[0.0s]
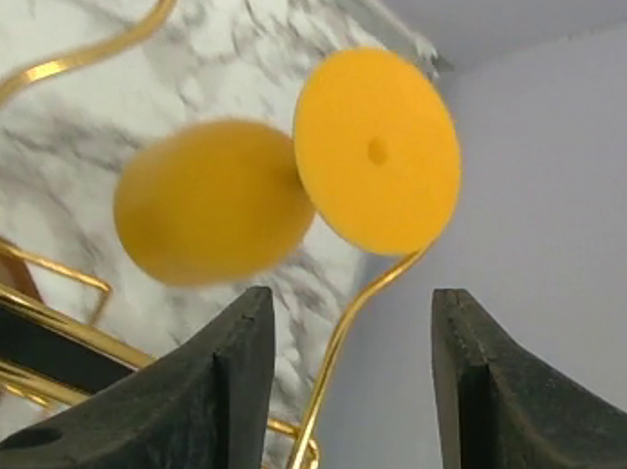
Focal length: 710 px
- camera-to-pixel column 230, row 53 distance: 53.4 cm
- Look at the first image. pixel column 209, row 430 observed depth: 9.1 cm
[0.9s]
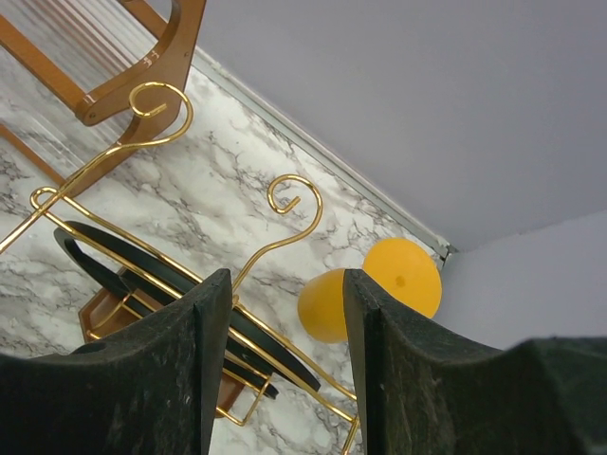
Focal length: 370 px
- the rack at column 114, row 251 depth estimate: 23.1 cm
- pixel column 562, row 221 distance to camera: 56.1 cm
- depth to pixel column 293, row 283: 56.4 cm
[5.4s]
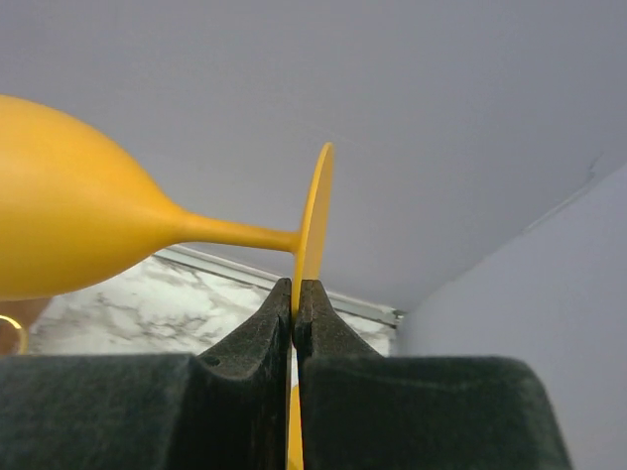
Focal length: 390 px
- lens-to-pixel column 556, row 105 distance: 38.3 cm
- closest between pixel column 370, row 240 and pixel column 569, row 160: pixel column 569, row 160
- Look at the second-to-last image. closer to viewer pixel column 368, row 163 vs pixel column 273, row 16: pixel column 273, row 16
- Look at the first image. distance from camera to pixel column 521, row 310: 51.6 cm
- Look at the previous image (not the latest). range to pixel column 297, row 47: 52.9 cm
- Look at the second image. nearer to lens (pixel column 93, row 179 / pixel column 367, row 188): pixel column 93, row 179
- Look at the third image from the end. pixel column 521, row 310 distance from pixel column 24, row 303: 41.5 cm
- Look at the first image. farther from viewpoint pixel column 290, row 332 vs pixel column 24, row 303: pixel column 290, row 332
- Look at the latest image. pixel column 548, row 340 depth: 44.6 cm
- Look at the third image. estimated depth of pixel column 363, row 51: 36.4 cm
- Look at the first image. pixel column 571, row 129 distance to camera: 55.3 cm
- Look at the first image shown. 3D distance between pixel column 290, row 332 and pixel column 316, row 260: 6.2 cm
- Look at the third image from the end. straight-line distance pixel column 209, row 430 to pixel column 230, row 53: 47.3 cm
